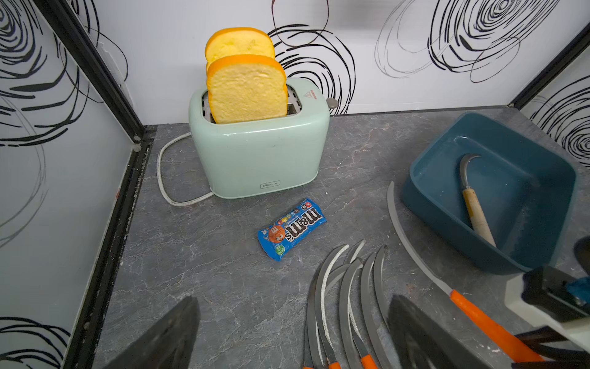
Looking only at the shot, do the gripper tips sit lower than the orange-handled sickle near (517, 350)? No.
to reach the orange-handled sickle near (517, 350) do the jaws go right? yes
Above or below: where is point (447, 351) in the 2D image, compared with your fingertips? Point (447, 351) appears below the fingertips in the 2D image.
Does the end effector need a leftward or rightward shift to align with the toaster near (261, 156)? Should be left.
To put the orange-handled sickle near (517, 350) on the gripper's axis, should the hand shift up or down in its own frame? Shift down.
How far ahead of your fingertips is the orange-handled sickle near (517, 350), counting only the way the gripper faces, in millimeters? Around 69 millimeters to go.
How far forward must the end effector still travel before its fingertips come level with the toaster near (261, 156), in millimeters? 251 millimeters ahead.
